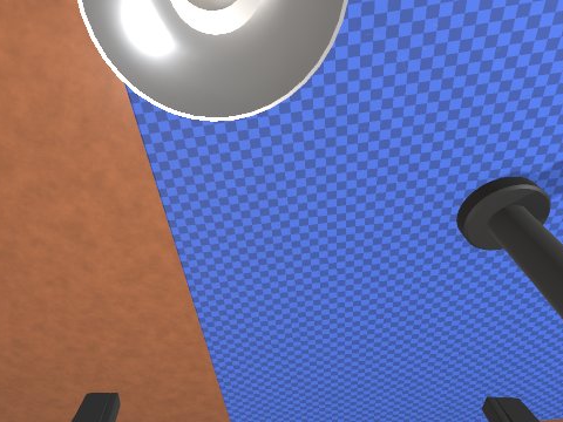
Question: how far ahead along the gripper direction is point (x=210, y=308)
Answer: Point (x=210, y=308) is 344mm ahead.

Question: how far to strafe and how far to raise or lower to aim at point (x=142, y=32)
Answer: The offset is 96mm left and 83mm up.

Question: What lateral offset separates point (x=210, y=308) from the gripper's fingertips?
Answer: Roughly 55mm left.

Question: Quick one: depth of point (x=142, y=32)?
Answer: I'd say 323mm.

